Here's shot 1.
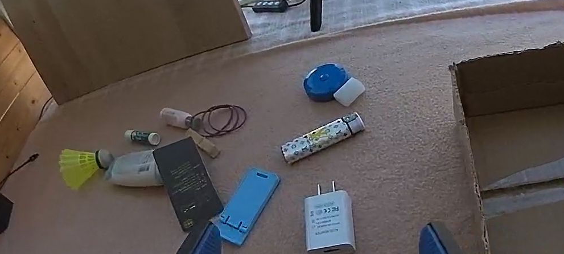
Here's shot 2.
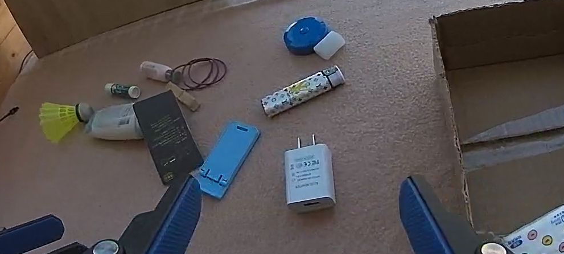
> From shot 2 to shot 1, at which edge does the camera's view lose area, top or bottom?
bottom
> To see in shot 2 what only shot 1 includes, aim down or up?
up
